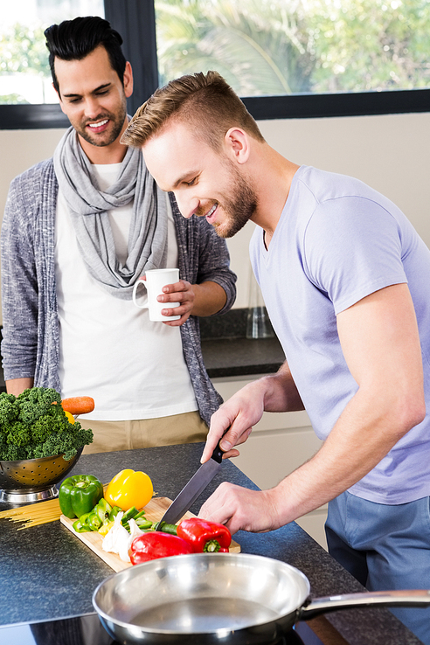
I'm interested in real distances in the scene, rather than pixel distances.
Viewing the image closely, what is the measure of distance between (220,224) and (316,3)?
2014mm

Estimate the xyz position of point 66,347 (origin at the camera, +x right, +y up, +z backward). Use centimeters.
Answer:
(-40, -7, -180)

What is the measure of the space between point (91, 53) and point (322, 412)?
1.15 meters

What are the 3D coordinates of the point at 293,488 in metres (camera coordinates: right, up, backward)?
(0.11, -0.24, -0.96)

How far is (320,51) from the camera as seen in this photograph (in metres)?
2.81

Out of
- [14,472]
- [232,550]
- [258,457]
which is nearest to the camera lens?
[232,550]

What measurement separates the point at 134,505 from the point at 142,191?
1.01 m

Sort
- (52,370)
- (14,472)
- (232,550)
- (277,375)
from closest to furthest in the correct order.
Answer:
(232,550)
(14,472)
(277,375)
(52,370)

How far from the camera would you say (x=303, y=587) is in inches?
28.0

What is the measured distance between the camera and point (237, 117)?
3.81 feet

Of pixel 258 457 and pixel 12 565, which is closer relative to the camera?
pixel 12 565

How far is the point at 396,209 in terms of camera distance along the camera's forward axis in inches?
41.7

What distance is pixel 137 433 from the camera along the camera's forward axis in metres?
1.78

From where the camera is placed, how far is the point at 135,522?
1.02 metres

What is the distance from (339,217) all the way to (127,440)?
1009 mm

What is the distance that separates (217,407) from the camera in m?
1.83

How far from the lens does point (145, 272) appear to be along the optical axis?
1.65 m

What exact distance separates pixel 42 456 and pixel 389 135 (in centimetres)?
224

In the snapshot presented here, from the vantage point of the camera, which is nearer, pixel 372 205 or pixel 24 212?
pixel 372 205

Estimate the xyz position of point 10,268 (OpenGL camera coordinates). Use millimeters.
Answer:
(-563, 148, -1845)

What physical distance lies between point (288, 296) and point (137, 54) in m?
1.92

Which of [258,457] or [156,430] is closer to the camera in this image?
[156,430]

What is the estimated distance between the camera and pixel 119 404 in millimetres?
1775
